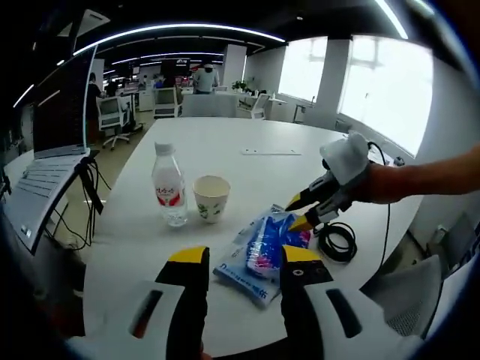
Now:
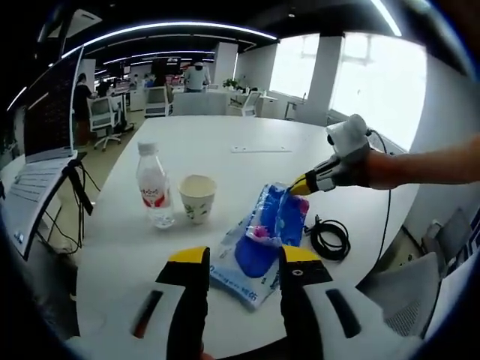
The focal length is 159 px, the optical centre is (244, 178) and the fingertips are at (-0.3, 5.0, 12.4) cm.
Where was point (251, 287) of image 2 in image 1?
[261, 285]
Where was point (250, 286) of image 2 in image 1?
[260, 284]
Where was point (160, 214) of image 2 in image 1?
[173, 212]
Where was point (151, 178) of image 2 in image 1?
[167, 178]
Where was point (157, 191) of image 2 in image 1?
[173, 190]
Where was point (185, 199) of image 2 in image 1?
[199, 199]
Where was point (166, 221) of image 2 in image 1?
[179, 220]
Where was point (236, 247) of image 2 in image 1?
[248, 247]
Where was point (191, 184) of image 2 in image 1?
[205, 184]
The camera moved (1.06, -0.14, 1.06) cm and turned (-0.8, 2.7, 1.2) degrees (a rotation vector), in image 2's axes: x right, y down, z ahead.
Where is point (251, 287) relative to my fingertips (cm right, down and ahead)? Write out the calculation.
In image 1: (261, 285)
Lens distortion: too large to triangulate
Estimated depth ≈ 20.3 cm
Right of the camera ≈ 1.0 cm
Down from the camera ≈ 16.8 cm
Offset = (right, down, depth) − fingertips = (1.0, 16.8, 20.3) − (-0.3, 5.0, 12.4) = (1.3, 11.8, 7.9) cm
Between the fingers? no
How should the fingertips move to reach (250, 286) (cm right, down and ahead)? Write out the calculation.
In image 1: (260, 284)
Lens distortion: too large to triangulate
Estimated depth ≈ 20.5 cm
Right of the camera ≈ 0.8 cm
Down from the camera ≈ 16.8 cm
Offset = (right, down, depth) − fingertips = (0.8, 16.8, 20.5) − (-0.3, 5.0, 12.4) = (1.1, 11.8, 8.1) cm
Between the fingers? no
